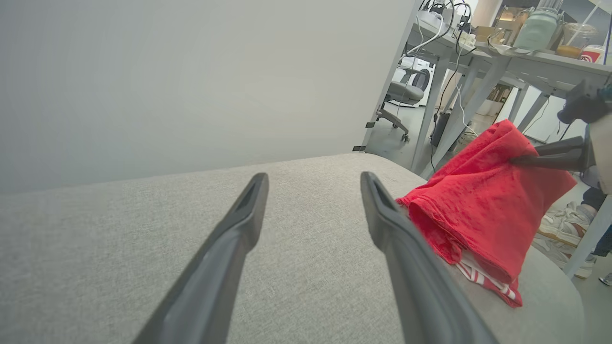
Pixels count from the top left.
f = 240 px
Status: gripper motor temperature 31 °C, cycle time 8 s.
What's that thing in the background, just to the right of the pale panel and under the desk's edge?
It's an office chair on wheels.
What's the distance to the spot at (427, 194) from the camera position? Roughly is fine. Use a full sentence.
The spot at (427, 194) is at a depth of 33 cm.
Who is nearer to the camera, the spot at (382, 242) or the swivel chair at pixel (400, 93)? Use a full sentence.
Comparing the spot at (382, 242) with the swivel chair at pixel (400, 93), the nearer to the camera is the spot at (382, 242).
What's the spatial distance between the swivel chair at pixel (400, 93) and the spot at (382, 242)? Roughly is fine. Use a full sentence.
The swivel chair at pixel (400, 93) and the spot at (382, 242) are 209 cm apart.
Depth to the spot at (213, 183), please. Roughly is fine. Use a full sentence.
The image puts the spot at (213, 183) at a depth of 35 cm.
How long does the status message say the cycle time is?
8 s
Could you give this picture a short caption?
A robot gripper holds up a red cloth at the edge of a pale grey table.
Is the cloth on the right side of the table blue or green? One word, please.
Red.
